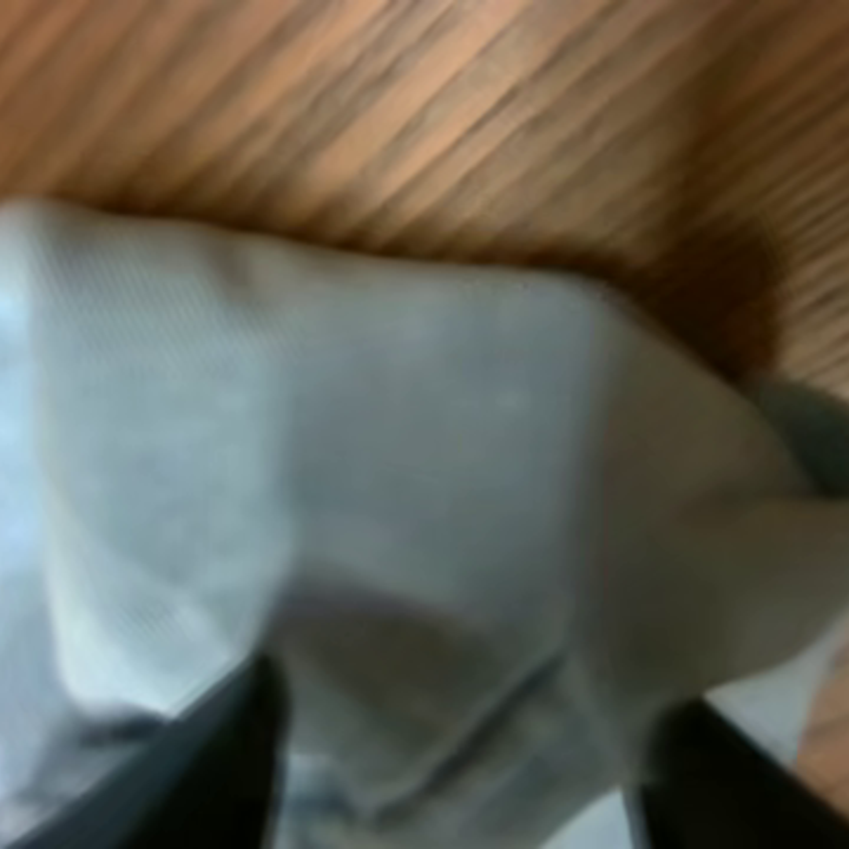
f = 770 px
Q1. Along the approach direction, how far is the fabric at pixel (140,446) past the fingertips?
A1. I'd say 2.4 cm.

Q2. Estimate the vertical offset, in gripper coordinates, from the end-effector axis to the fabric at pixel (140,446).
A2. Move the gripper 2.3 cm up.

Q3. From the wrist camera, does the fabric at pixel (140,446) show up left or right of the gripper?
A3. Looks like left.

